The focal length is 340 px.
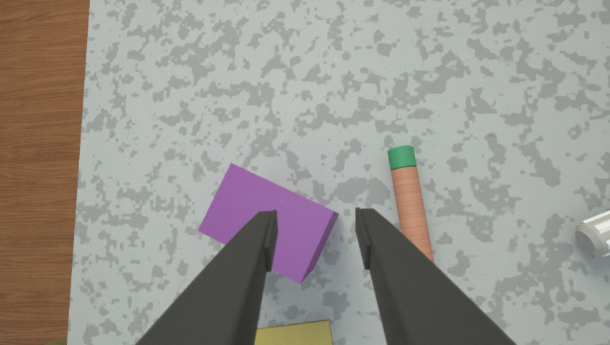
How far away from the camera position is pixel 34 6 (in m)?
1.24

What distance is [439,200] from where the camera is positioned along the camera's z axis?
0.770 ft

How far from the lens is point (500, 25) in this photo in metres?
0.25

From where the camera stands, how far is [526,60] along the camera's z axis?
0.787 feet

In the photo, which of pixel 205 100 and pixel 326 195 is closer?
pixel 326 195

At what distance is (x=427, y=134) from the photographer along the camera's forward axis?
242 mm

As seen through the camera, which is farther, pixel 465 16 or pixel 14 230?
pixel 14 230

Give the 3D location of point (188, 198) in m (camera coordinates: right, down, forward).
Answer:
(-0.089, 0.020, 0.262)

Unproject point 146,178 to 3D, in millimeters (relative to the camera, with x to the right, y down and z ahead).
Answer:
(-125, 5, 269)

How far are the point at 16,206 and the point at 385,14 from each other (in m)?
1.35

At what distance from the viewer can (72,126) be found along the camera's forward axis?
114.1 cm

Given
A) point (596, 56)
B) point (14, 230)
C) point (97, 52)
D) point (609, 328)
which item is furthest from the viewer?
point (14, 230)

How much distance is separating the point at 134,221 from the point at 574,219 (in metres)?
0.31

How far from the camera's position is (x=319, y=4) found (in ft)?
0.88

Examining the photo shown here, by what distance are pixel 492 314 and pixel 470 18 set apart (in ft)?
0.68

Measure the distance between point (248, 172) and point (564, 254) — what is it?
207mm

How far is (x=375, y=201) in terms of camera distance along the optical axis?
0.791 ft
